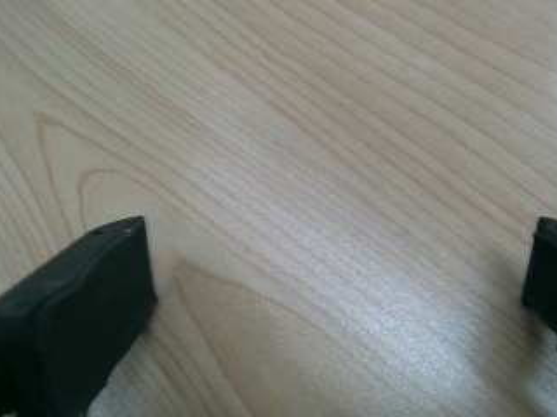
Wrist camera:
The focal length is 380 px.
Of pixel column 333, row 325 and pixel column 169, row 179, the one with the larger depth is pixel column 169, row 179.
The range from the camera to pixel column 220, row 174 is 4.5 inches.
Pixel column 93, row 383 lies at roughly 2.6 inches from the camera.
Measured from the camera, pixel column 439, row 256 is 3.9 inches away.
Measured in 3D, the distance from pixel column 439, row 256 to pixel column 61, row 218 is 4.2 inches.
The scene depth at pixel column 470, row 86 is 4.9 inches.
Between pixel column 169, row 179 and pixel column 333, row 325, the distance is 2.5 inches.
